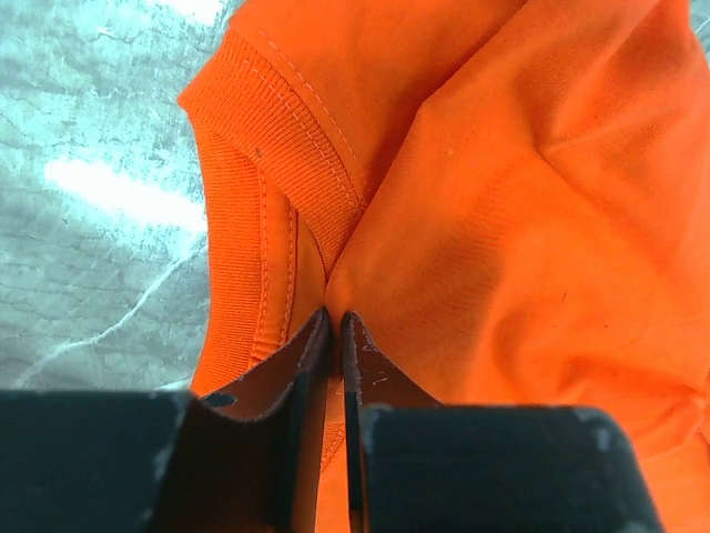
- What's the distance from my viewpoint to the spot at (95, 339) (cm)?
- 14.3 cm
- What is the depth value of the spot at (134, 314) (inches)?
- 5.6 in
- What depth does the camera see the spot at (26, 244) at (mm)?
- 126 mm
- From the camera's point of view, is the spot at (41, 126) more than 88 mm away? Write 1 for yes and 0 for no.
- 1
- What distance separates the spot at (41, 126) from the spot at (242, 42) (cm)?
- 5.9 cm
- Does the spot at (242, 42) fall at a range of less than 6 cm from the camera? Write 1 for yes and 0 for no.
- 0
